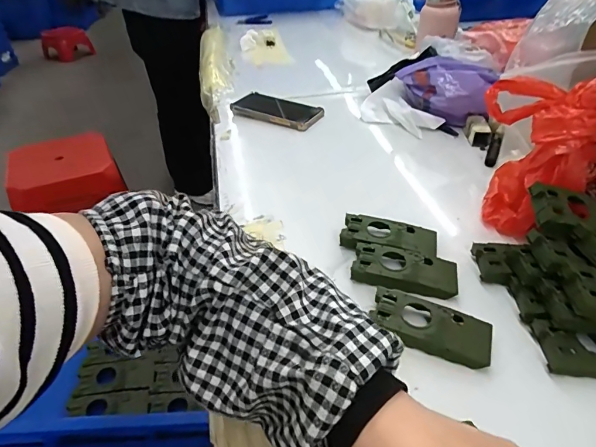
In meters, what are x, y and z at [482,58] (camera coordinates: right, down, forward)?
(0.290, -0.261, 0.638)

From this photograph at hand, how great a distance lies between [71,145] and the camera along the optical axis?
114.5cm

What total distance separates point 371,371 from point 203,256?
0.428ft

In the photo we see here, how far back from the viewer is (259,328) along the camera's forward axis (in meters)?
0.248

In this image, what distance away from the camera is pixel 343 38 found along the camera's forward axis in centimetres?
131.2

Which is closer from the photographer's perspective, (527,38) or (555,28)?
(555,28)

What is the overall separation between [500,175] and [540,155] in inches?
3.63

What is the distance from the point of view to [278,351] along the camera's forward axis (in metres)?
0.228

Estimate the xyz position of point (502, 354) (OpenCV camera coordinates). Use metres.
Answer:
(0.175, 0.112, 0.346)

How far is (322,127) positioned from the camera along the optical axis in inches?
27.94

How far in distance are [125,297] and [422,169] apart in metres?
0.620

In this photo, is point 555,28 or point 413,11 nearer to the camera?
point 555,28

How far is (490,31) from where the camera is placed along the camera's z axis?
0.681m

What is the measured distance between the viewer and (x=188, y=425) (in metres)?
0.481

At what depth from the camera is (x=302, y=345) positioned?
22.4 centimetres

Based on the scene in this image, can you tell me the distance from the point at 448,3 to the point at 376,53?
0.972 ft

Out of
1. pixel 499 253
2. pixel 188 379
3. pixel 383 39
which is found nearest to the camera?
pixel 188 379

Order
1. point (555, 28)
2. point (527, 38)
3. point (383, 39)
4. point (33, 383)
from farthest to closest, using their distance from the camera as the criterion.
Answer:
1. point (383, 39)
2. point (527, 38)
3. point (555, 28)
4. point (33, 383)

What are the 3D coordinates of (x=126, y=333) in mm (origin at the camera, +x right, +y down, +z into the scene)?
(-111, 71, 260)

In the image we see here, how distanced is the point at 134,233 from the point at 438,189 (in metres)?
0.631

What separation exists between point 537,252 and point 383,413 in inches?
9.98

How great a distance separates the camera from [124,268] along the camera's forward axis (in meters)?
0.251

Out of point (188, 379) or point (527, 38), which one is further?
point (527, 38)
